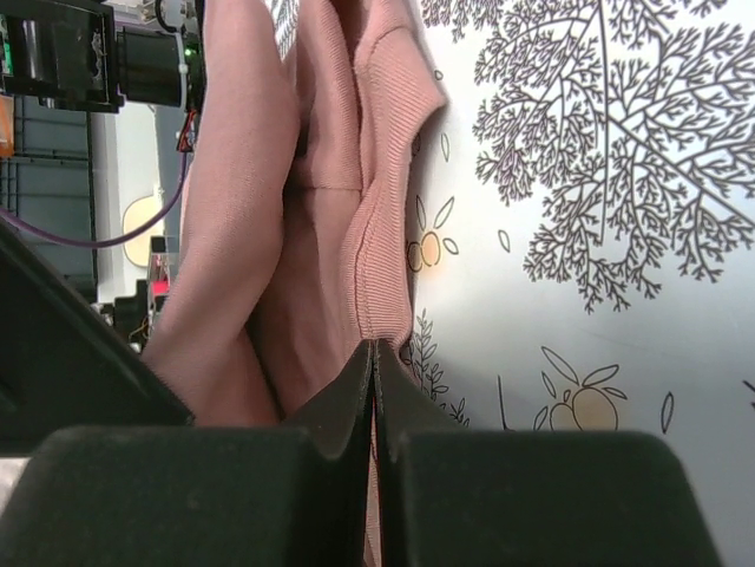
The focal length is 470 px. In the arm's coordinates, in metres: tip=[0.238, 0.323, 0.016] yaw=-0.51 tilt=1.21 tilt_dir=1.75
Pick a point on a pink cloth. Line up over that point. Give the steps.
Pink cloth: pixel (291, 233)
Spot straight below the gripper: (388, 346)
Error right in the picture ~ -0.036 m
Error up in the picture ~ 0.038 m
Picture right, in the arm's axes = (cos(yaw), sin(yaw)) = (cos(-0.51), sin(-0.51)) = (0.873, -0.488)
Picture up, in the arm's axes = (-sin(yaw), cos(yaw)) = (0.488, 0.873)
Move = error right * picture right + error up * picture up = -0.036 * (0.873, -0.488) + 0.038 * (0.488, 0.873) = (-0.013, 0.051) m
Goal = tip + move = (0.238, 0.323) + (-0.013, 0.051) = (0.225, 0.374) m
Distance to move = sqrt((-0.013)**2 + 0.051**2) = 0.053 m
Lined up to begin with (within 0.02 m)? 0.053 >= 0.02, so no
